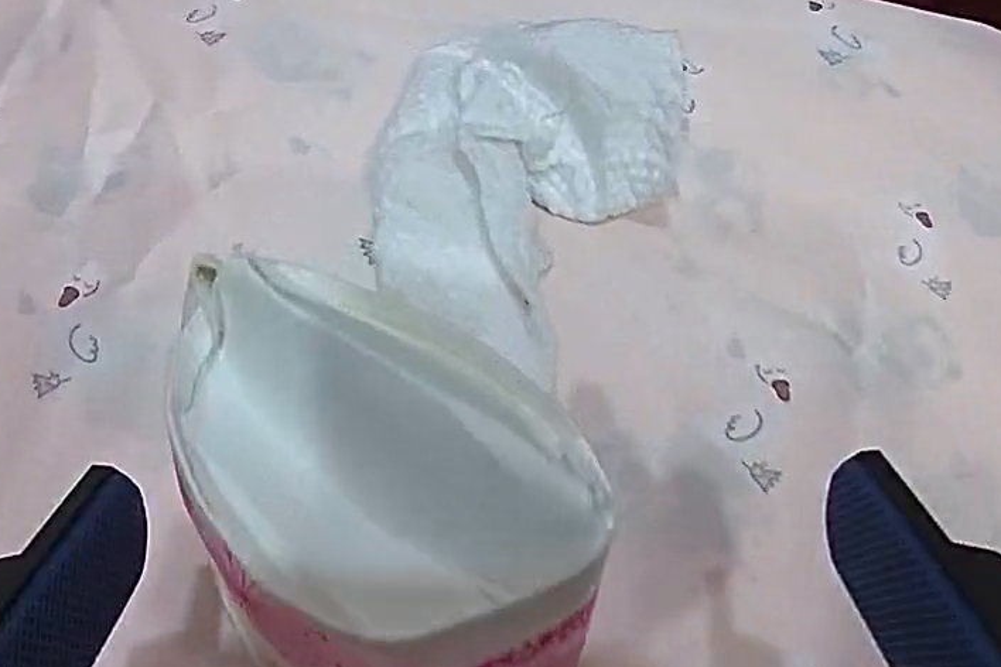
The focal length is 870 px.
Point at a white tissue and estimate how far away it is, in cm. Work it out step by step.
Pixel: (559, 116)
Opposite edges: (405, 86), (616, 215)
Size in pixels = √((616 − 405)² + (215 − 86)²) = 247 px
Real size ≈ 6.6 cm
Depth = focal length × real size / size in pixels = 870 × 6.6 / 247 = 23.2 cm
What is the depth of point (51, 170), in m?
0.22
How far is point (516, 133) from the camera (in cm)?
21.6
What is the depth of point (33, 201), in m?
0.21
